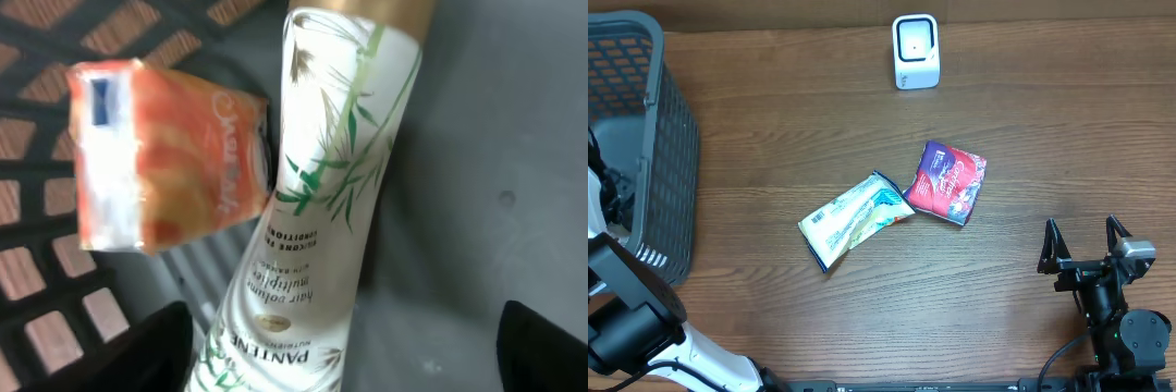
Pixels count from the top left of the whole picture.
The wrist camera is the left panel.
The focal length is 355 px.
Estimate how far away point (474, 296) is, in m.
0.155
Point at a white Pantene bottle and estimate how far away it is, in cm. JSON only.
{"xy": [332, 185], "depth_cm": 11.8}
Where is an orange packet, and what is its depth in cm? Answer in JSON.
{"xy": [165, 158], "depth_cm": 9.9}
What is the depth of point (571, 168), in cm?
14.2
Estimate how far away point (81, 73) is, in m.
0.094
